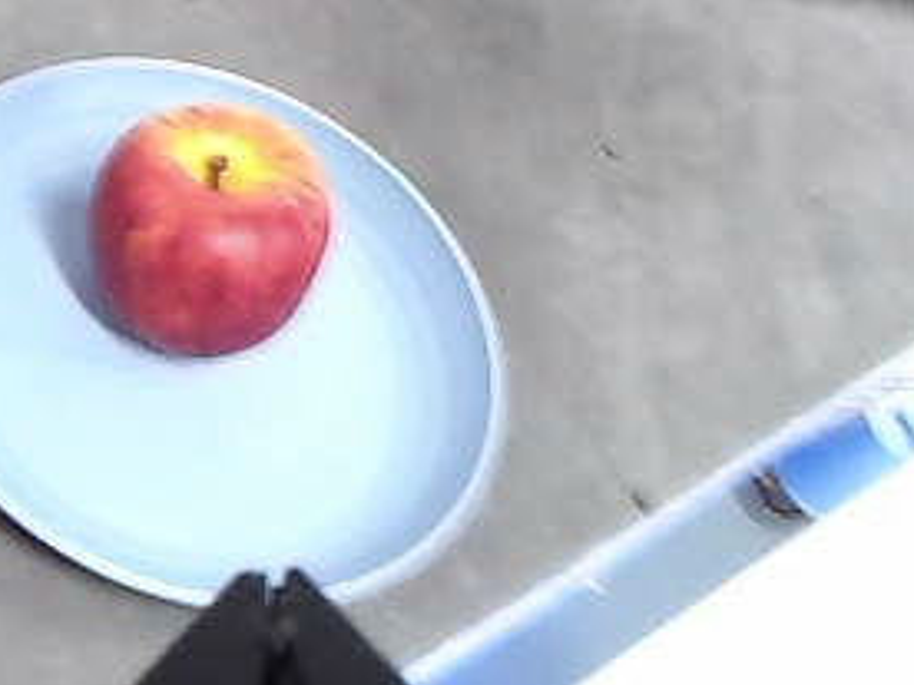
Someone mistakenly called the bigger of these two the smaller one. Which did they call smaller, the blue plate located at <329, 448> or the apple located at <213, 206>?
the blue plate

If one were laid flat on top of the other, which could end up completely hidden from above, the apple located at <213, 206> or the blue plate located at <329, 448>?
the apple

